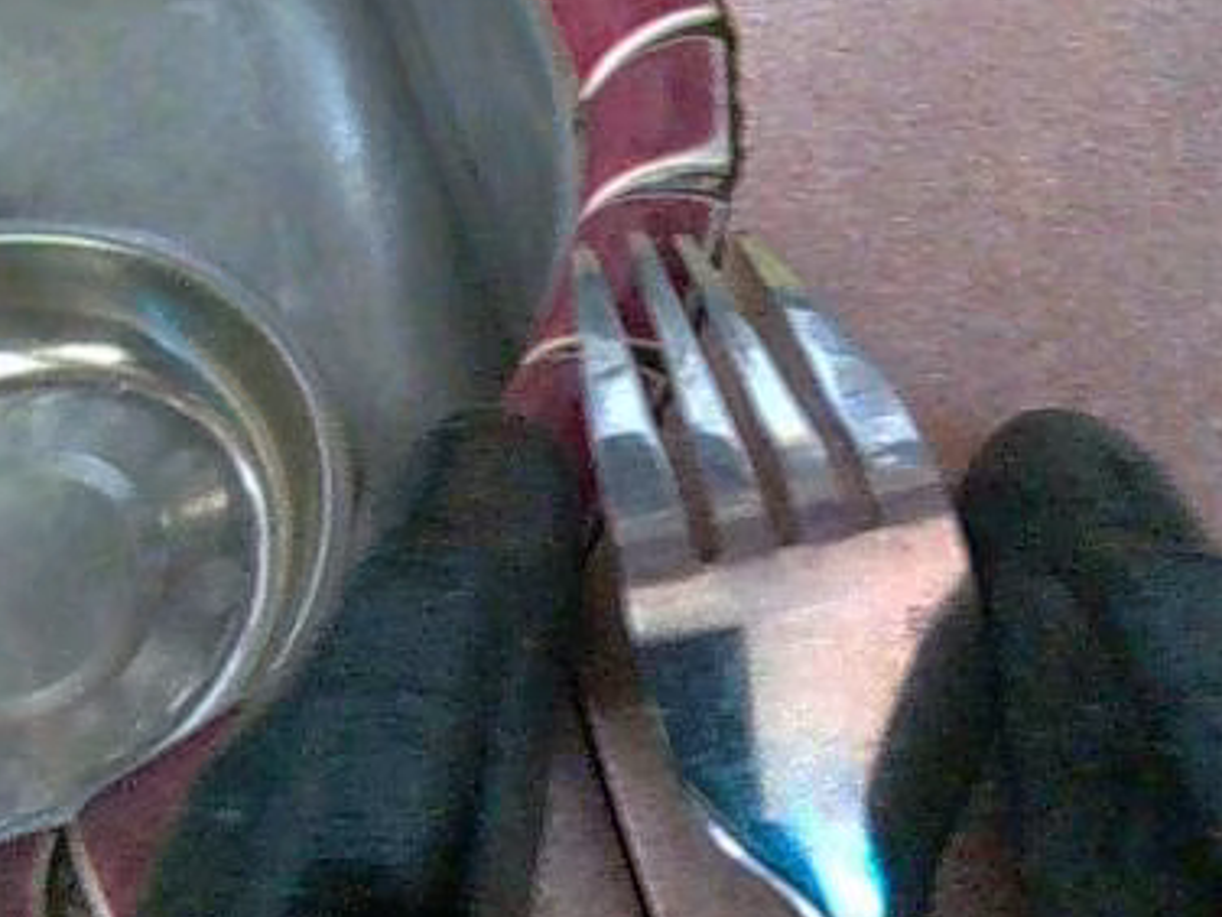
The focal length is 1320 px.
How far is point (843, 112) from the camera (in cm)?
13.1
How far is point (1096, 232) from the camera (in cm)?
12.4
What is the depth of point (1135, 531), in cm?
8.3
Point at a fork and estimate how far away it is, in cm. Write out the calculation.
Position in the image: (797, 593)
Opposite edges: (664, 729), (970, 668)
Span in the image = sqrt((970 - 664)**2 + (729 - 668)**2) = 312 px
Physical span ~ 2.1 cm
Depth = focal length * physical span / span in the image = 1320 * 2.1 / 312 = 8.9 cm
